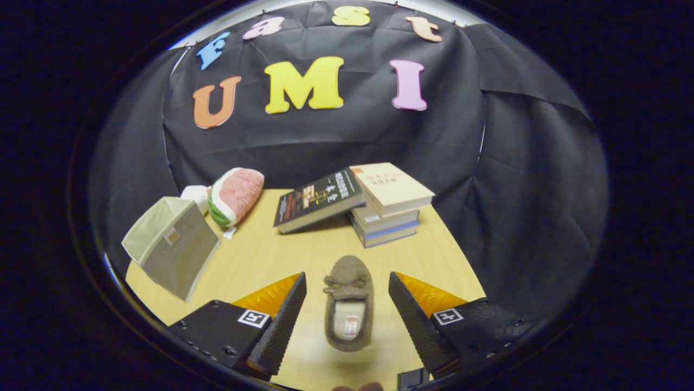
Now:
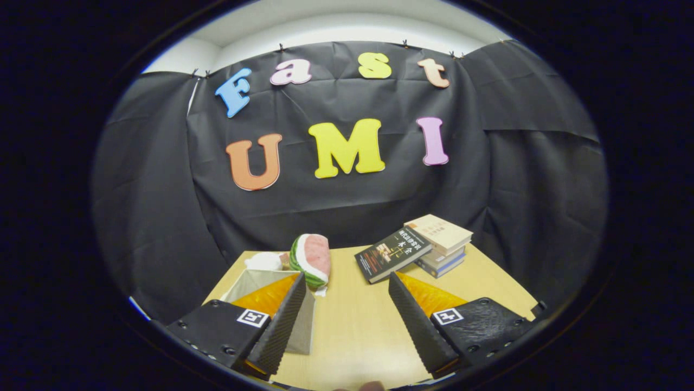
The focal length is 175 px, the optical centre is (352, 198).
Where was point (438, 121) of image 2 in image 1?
[418, 67]
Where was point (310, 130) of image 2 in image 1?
[266, 69]
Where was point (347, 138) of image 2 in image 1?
[302, 74]
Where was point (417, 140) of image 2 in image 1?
[387, 81]
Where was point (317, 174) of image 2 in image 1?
[268, 109]
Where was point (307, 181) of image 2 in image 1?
[259, 118]
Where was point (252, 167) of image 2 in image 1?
[210, 107]
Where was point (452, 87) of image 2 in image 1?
[445, 44]
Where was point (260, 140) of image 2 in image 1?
[222, 83]
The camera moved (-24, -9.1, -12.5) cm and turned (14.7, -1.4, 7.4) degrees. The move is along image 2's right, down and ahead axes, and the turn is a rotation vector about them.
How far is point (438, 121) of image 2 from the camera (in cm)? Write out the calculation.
In image 1: (418, 67)
Lens distortion: too large to triangulate
Depth ≈ 81.3 cm
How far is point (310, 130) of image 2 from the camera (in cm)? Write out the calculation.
In image 1: (266, 69)
Lens distortion: too large to triangulate
Depth ≈ 79.3 cm
